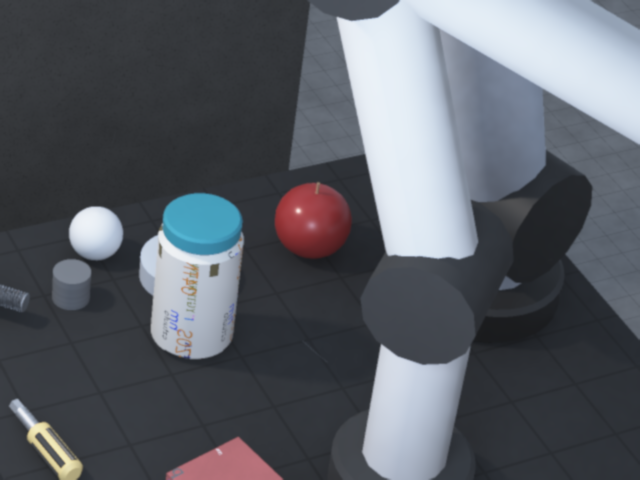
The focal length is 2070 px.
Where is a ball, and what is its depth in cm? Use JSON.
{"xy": [96, 233], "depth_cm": 163.8}
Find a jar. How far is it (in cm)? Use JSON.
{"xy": [197, 276], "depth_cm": 152.9}
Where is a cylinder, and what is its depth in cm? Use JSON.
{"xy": [71, 284], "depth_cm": 160.0}
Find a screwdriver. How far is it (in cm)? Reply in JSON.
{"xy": [48, 445], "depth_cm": 147.5}
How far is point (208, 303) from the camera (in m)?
1.548
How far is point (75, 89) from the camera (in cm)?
203.9
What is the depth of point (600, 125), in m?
3.160
